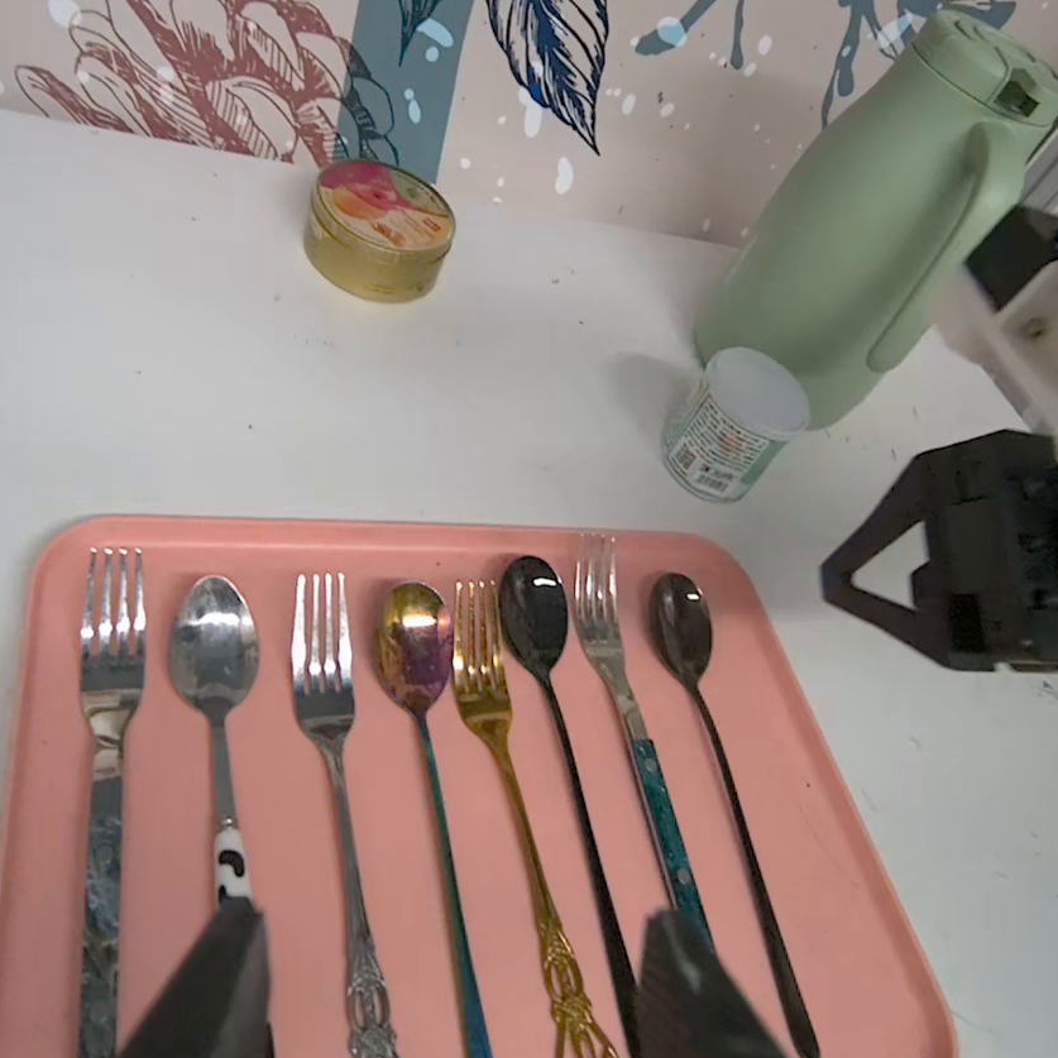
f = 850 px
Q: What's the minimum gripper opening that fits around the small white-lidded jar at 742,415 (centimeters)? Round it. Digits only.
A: 6
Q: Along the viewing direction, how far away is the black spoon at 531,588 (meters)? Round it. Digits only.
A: 0.43
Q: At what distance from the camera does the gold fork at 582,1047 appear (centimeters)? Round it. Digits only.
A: 32
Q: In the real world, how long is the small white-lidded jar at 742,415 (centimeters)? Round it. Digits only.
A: 9
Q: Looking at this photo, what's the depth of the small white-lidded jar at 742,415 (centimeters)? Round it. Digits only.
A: 51
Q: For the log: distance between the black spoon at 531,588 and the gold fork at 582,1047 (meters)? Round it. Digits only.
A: 0.18
